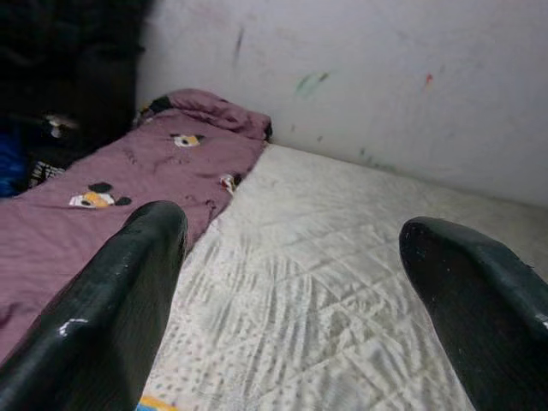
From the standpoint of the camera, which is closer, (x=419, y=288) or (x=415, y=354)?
(x=419, y=288)

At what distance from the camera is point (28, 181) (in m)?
1.18

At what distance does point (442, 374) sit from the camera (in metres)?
0.59

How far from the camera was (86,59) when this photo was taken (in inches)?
41.68

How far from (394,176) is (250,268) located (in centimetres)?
91.0

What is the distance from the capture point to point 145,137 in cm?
115.5

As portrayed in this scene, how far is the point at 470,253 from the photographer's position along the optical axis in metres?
0.07

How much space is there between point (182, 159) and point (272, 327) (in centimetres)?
64.9

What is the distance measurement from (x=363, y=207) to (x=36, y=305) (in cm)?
88.3

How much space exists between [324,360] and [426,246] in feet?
1.76

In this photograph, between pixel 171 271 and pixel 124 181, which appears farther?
pixel 124 181

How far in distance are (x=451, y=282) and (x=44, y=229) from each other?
783 millimetres

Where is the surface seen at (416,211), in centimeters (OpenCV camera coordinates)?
(47.9, 2.4, 116.8)

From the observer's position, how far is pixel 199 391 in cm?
48.0

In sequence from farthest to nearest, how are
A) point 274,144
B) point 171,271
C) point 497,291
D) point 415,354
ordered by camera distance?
point 274,144
point 415,354
point 171,271
point 497,291

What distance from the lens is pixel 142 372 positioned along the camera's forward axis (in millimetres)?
73

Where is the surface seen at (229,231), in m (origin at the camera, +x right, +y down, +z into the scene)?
(-0.110, 0.066, 0.837)

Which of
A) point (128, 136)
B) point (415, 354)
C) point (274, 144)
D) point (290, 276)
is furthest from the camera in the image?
point (274, 144)

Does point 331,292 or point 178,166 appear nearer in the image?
point 331,292

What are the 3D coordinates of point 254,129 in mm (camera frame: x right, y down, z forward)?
(-77, -286, 1336)

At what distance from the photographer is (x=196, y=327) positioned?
572mm

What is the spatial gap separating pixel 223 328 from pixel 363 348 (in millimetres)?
246

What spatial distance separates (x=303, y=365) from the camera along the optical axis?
54.9 cm
